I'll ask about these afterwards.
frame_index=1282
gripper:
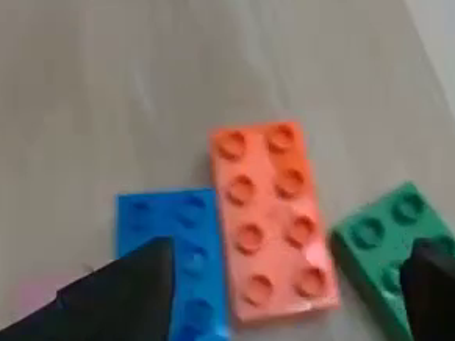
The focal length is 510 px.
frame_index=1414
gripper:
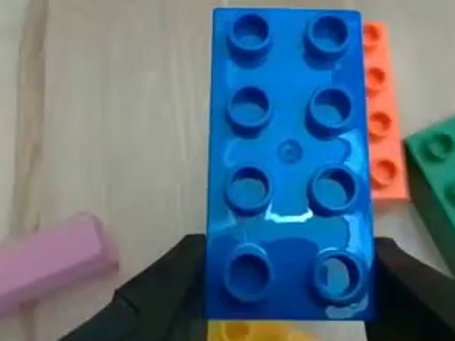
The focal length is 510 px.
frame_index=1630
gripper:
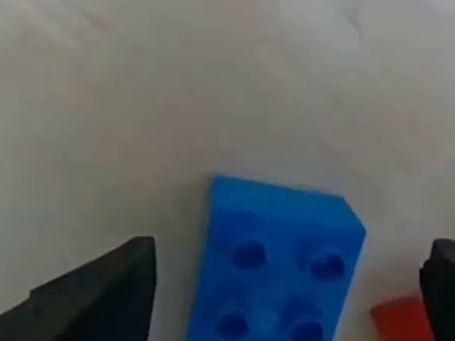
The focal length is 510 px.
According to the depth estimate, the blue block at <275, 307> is 106 millimetres from the camera.
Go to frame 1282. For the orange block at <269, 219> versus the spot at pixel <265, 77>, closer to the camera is the orange block at <269, 219>.
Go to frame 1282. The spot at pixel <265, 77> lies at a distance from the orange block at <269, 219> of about 69 millimetres.
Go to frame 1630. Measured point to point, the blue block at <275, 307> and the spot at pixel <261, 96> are 46 millimetres apart.
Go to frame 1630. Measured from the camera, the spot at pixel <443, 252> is 96 millimetres away.
